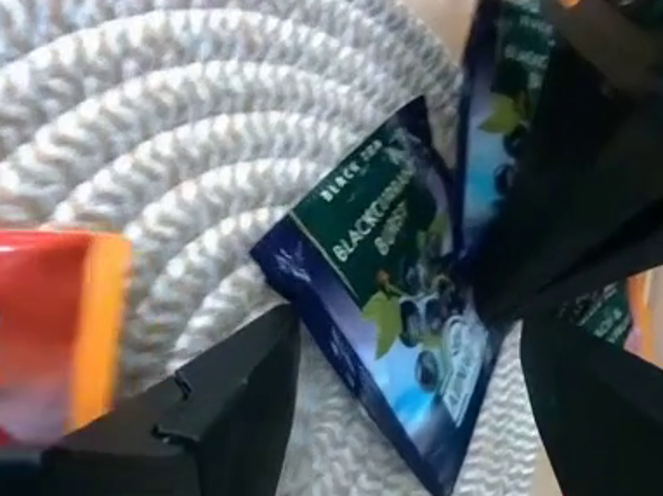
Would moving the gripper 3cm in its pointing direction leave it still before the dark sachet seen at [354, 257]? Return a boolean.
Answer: False
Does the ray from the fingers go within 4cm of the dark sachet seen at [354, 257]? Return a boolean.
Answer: True
